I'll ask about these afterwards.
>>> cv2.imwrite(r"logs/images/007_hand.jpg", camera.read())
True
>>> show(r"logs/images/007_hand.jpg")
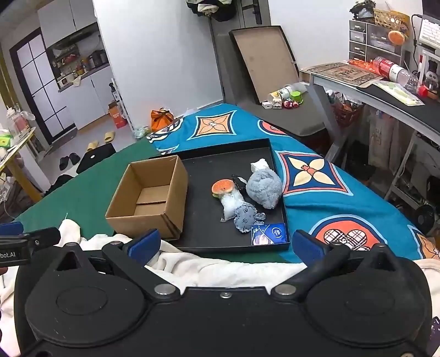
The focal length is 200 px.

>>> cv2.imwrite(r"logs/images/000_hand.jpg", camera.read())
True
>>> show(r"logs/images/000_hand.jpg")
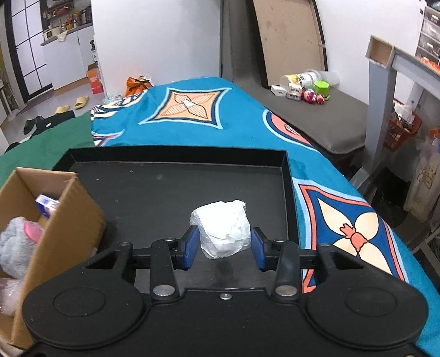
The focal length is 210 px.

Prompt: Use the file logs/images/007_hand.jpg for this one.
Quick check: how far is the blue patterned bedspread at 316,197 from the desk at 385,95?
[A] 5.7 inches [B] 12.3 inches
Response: [B]

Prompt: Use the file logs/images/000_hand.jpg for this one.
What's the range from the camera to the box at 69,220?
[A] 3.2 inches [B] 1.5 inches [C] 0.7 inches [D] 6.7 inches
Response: [D]

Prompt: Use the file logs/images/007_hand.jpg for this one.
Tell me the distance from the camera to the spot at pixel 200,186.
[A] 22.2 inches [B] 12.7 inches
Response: [A]

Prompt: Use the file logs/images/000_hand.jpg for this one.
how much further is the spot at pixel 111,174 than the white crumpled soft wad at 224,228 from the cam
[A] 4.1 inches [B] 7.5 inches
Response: [B]

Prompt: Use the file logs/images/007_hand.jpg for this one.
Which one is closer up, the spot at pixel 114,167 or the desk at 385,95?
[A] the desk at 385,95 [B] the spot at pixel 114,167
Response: [A]

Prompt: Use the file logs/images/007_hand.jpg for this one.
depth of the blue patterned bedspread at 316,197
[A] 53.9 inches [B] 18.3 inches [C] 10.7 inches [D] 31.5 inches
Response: [B]

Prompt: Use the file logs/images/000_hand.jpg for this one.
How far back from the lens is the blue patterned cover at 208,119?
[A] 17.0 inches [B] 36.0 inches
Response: [A]

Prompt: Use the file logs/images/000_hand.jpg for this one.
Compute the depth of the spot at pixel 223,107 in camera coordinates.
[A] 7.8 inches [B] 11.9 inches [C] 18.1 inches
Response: [C]

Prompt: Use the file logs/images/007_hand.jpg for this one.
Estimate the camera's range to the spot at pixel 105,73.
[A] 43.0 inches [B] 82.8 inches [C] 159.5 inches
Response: [B]

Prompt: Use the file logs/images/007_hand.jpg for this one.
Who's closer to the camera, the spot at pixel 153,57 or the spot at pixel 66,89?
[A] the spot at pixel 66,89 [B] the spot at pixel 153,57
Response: [B]

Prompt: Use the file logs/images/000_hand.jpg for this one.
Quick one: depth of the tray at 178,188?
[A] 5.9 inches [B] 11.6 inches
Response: [B]

